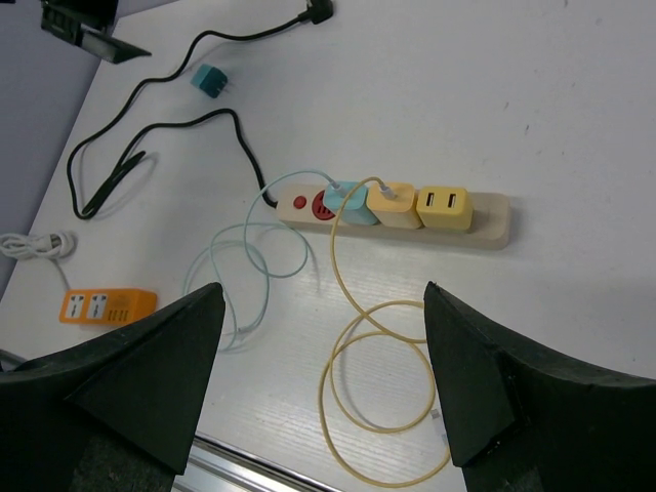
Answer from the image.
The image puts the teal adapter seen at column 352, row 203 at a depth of 37cm.
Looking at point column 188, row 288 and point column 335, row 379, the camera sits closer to point column 335, row 379.
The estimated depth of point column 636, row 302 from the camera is 32cm.
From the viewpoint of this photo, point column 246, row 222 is 52cm away.
